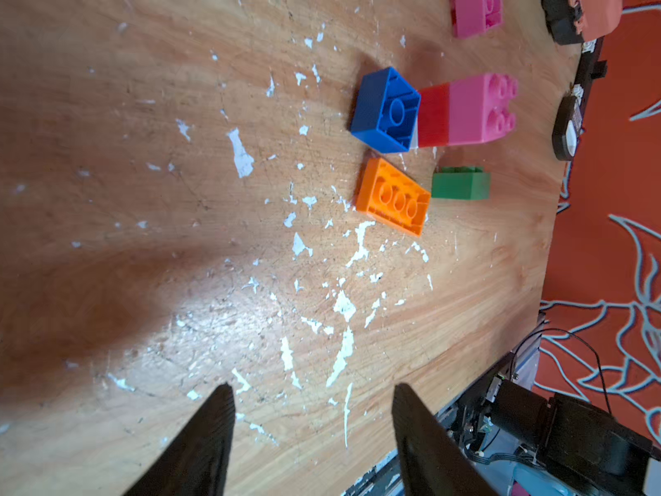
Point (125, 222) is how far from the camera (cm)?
Point (125, 222) has a depth from the camera of 9.6 cm.
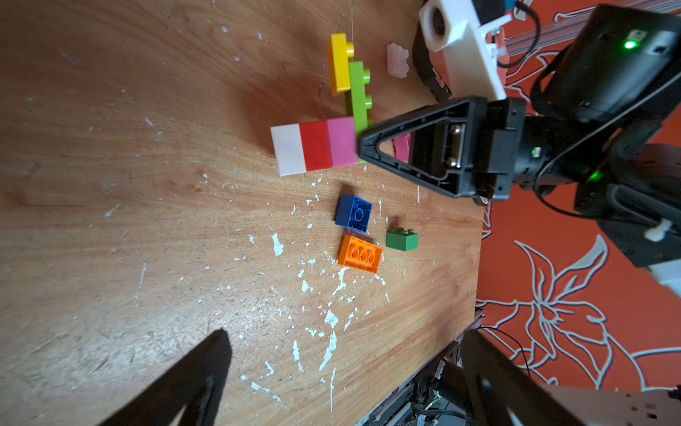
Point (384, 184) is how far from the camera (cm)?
Point (384, 184) has a depth from the camera of 31.9 cm.
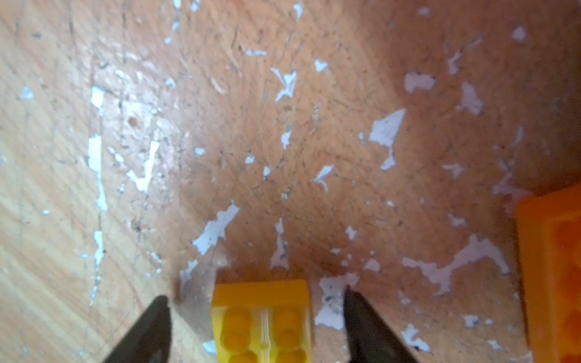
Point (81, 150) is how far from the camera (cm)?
Point (81, 150) has a depth from the camera of 8.0 cm.
